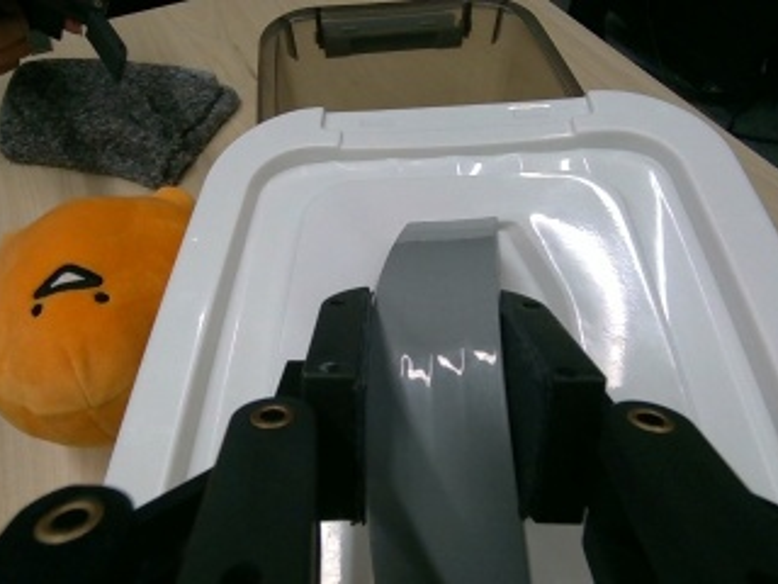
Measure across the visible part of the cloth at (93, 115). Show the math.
True span ≈ 16.4 cm
Opposite edges: (4, 100), (213, 135)
Apparent span = √((213 − 4)² + (135 − 100)²) = 212 px
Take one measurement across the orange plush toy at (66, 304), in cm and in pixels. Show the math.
True span ≈ 11.7 cm
Opposite edges: (24, 432), (102, 199)
Apparent span = √((102 − 24)² + (432 − 199)²) = 246 px
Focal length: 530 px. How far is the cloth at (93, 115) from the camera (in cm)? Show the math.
Depth = focal length × true span ÷ apparent span = 530 × 16.4 ÷ 212 = 41.0 cm
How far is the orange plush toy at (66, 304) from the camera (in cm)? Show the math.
Depth = focal length × true span ÷ apparent span = 530 × 11.7 ÷ 246 = 25.2 cm
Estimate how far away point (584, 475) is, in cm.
7.3
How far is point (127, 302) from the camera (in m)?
0.237
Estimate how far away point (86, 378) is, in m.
0.222
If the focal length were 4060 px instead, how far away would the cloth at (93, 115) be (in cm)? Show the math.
Depth = focal length × true span ÷ apparent span = 4060 × 16.4 ÷ 212 = 314.1 cm
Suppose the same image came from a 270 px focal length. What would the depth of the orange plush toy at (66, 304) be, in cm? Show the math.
Depth = focal length × true span ÷ apparent span = 270 × 11.7 ÷ 246 = 12.8 cm
